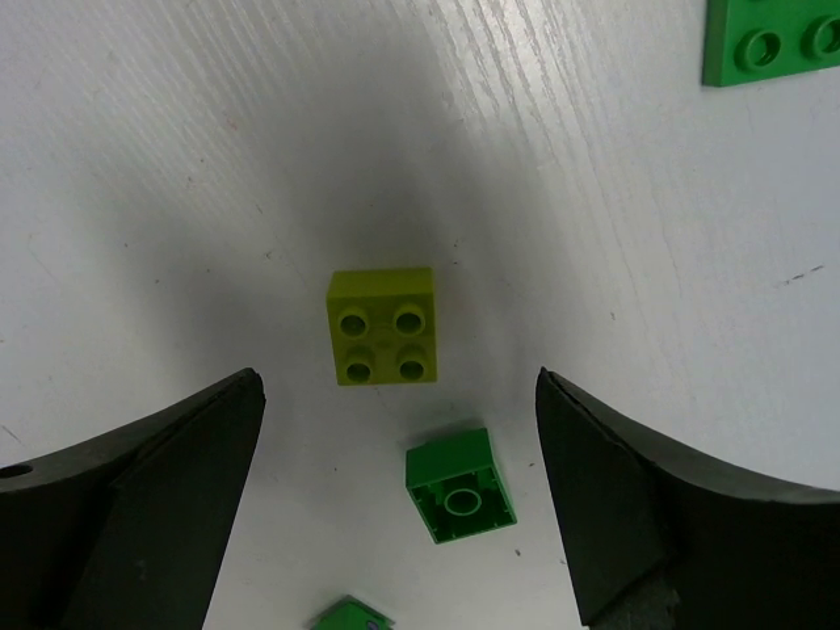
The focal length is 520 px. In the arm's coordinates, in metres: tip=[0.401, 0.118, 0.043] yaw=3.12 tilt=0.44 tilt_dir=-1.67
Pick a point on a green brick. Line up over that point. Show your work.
Green brick: pixel (381, 311)
Spot straight below the gripper: (398, 367)
Offset right in the image ≈ -0.004 m
Offset up in the image ≈ 0.018 m
Image right, in the arm's axes = (cos(yaw), sin(yaw)) = (cos(3.12), sin(3.12)) = (-1.000, 0.022)
Image up, in the arm's axes = (-sin(yaw), cos(yaw)) = (-0.022, -1.000)
Move = offset right * image right + offset up * image up = -0.004 * (-1.000, 0.022) + 0.018 * (-0.022, -1.000) = (0.004, -0.018) m
Target = tip + move = (0.401, 0.118) + (0.004, -0.018) = (0.405, 0.100) m
Distance to move = sqrt(0.004^2 + (-0.018)^2) = 0.018 m
Lined up before moving (within 0.02 m)? 0.018 < 0.02, so yes
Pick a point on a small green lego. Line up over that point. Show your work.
Small green lego: pixel (453, 479)
Spot straight below the gripper: (398, 367)
Offset right in the image ≈ 0.019 m
Offset up in the image ≈ -0.051 m
Image right, in the arm's axes = (cos(yaw), sin(yaw)) = (cos(3.12), sin(3.12)) = (-1.000, 0.022)
Image up, in the arm's axes = (-sin(yaw), cos(yaw)) = (-0.022, -1.000)
Move = offset right * image right + offset up * image up = 0.019 * (-1.000, 0.022) + (-0.051) * (-0.022, -1.000) = (-0.018, 0.051) m
Target = tip + move = (0.401, 0.118) + (-0.018, 0.051) = (0.383, 0.169) m
Distance to move = sqrt((-0.018)^2 + 0.051^2) = 0.054 m
Lined up before moving (within 0.02 m)? 0.054 >= 0.02, so no
